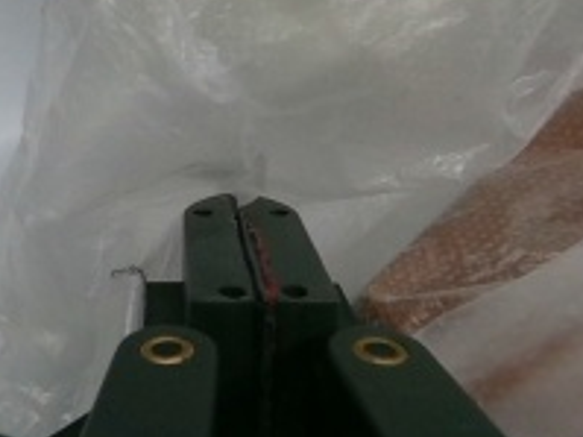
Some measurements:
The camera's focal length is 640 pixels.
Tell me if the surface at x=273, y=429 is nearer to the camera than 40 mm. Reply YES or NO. NO
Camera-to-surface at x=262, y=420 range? 80 mm
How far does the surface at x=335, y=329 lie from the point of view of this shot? 82 mm
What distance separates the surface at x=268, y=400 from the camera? 80 mm
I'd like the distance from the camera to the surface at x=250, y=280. 84 mm
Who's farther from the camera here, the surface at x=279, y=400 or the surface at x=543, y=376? the surface at x=543, y=376
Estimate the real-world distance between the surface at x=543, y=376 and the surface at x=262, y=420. 68 mm
